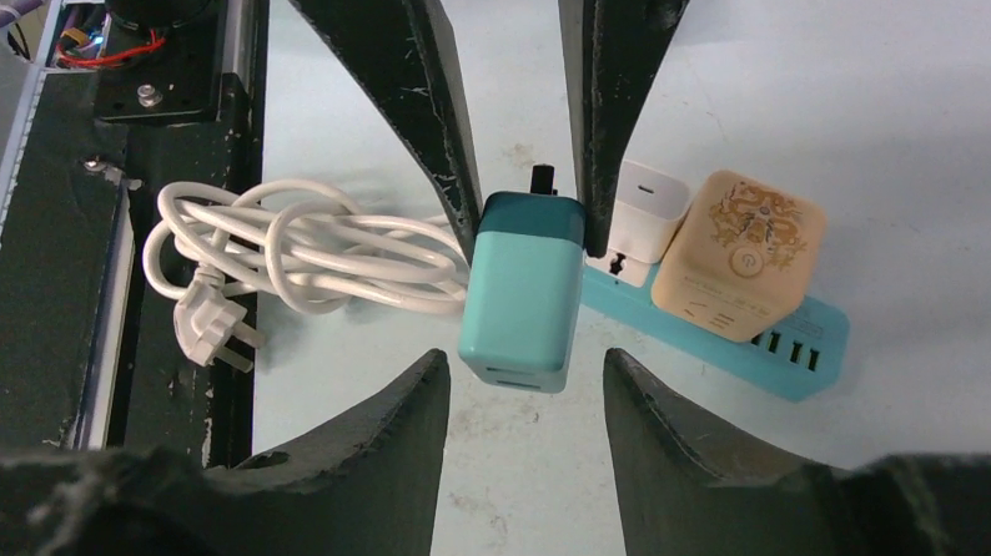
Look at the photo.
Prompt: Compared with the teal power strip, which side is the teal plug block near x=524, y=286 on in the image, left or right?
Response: left

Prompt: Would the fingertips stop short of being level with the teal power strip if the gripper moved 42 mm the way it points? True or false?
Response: True

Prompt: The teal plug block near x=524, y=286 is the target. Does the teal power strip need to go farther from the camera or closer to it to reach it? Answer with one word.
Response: closer

